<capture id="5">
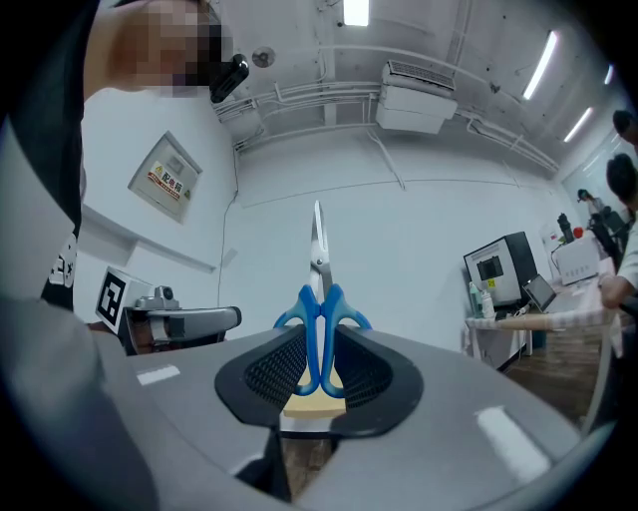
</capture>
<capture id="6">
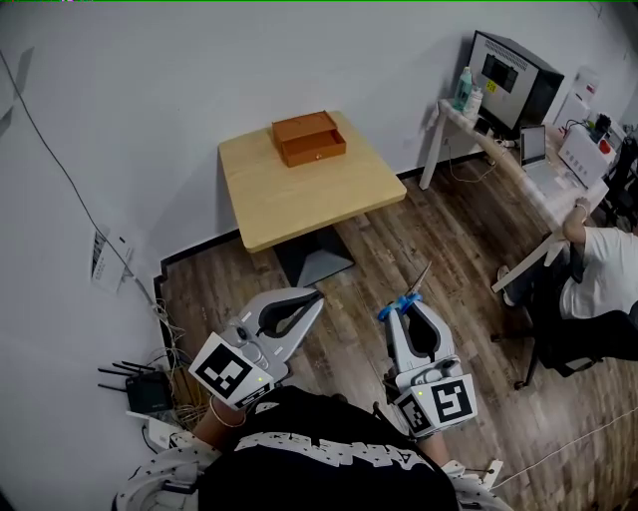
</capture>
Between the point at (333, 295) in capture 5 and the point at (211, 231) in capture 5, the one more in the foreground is the point at (333, 295) in capture 5.
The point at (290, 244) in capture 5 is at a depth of 48.9 inches.
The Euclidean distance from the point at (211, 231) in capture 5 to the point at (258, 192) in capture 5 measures 25.7 inches.
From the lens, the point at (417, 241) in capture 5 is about 45.0 inches away.
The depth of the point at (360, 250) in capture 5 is 46.0 inches.
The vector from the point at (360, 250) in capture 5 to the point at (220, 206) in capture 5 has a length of 52.4 inches.
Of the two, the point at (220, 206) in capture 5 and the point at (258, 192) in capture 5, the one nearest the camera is the point at (220, 206) in capture 5.
